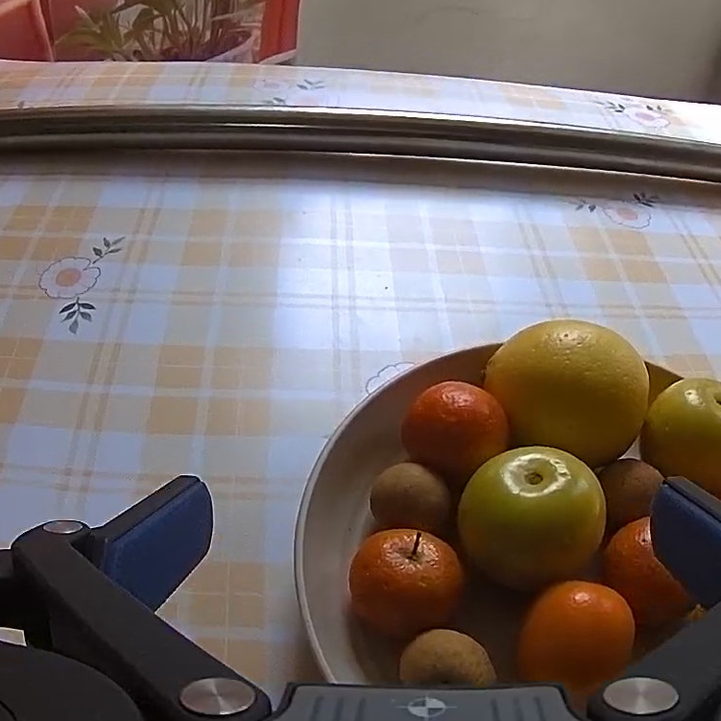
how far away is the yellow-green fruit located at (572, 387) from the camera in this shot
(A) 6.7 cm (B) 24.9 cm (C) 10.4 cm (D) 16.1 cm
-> B
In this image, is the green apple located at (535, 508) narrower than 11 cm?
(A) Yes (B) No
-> A
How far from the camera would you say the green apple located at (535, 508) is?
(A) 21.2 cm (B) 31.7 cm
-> A
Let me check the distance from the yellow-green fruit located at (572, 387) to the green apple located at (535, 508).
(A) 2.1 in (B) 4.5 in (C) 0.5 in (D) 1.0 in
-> A
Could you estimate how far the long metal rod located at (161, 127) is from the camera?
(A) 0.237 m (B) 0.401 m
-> B
